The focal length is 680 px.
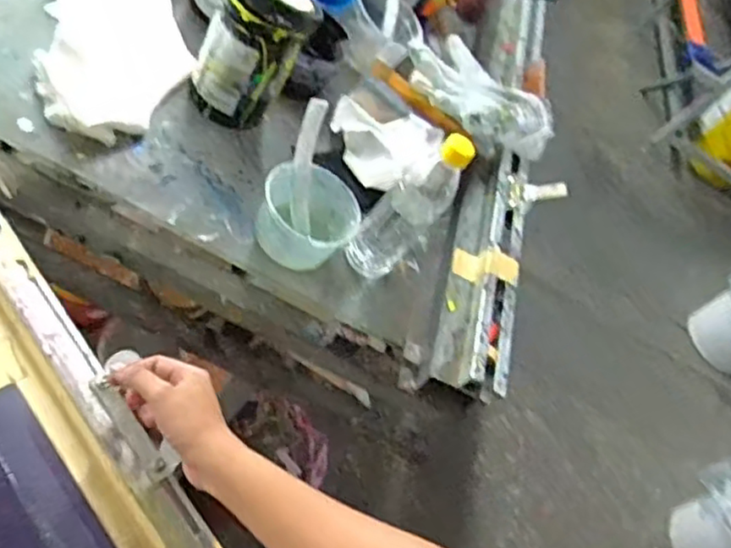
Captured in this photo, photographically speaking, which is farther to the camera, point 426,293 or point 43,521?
point 426,293

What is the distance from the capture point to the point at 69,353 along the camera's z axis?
2.079 ft

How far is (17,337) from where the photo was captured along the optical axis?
0.64m

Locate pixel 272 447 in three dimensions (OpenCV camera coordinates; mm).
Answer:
(-190, 357, 1361)

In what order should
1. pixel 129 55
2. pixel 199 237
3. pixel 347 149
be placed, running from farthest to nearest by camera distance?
pixel 347 149, pixel 129 55, pixel 199 237

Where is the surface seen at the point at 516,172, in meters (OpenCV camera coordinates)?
(0.241, -0.161, 1.120)

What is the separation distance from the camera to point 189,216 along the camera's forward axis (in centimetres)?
77.6

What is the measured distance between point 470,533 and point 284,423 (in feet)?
2.44

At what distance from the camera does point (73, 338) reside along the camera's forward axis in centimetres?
64.4

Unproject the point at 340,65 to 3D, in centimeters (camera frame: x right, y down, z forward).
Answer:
(-4.0, -31.9, 105.6)

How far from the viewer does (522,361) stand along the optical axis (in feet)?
7.04

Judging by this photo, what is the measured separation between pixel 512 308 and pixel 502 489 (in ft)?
3.76

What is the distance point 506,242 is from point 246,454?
60.0cm

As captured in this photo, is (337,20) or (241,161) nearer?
(241,161)

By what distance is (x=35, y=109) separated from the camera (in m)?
0.75

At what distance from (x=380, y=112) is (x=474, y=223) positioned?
0.22 m

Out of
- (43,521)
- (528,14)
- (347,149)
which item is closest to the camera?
(43,521)

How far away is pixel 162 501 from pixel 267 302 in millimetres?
299

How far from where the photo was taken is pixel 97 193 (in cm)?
74.0

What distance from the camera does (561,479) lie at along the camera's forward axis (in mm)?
2022

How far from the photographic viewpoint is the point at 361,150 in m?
0.96

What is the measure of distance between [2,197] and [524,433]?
169.1 centimetres

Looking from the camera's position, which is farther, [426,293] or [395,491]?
[395,491]
